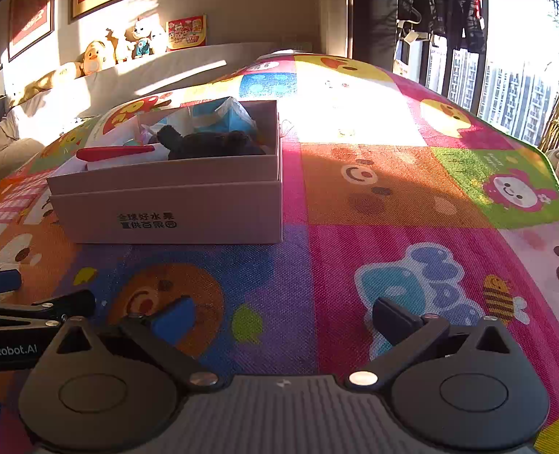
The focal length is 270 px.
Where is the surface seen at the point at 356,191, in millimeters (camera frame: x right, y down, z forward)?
(75, -35, 254)

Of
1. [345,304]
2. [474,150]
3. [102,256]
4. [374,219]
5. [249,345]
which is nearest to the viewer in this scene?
[249,345]

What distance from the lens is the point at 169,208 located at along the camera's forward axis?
0.568ft

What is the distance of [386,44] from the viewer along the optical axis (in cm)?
103.1

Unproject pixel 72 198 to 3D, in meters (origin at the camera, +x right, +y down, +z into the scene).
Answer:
(-0.160, -0.023, 0.164)

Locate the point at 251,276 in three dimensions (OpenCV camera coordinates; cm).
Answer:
(-1.8, 3.2, 17.0)

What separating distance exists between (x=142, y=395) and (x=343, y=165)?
289mm

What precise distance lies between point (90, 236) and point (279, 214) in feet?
0.525

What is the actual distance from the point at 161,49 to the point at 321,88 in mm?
1395

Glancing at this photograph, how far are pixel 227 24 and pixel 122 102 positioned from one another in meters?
0.740

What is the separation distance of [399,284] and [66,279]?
0.247m

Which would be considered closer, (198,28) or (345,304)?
(345,304)

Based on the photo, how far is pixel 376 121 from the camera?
38.0 cm

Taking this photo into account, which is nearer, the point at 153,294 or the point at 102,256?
the point at 153,294

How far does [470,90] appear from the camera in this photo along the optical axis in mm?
2068

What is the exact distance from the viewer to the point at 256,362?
12.4 cm

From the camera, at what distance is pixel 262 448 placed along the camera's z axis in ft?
0.117

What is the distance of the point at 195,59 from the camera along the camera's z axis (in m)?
1.161

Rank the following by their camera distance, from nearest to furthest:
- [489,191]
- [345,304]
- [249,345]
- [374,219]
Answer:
[249,345] → [345,304] → [374,219] → [489,191]

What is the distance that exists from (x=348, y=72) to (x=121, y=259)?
497mm

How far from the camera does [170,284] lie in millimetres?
164

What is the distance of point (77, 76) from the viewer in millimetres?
1189
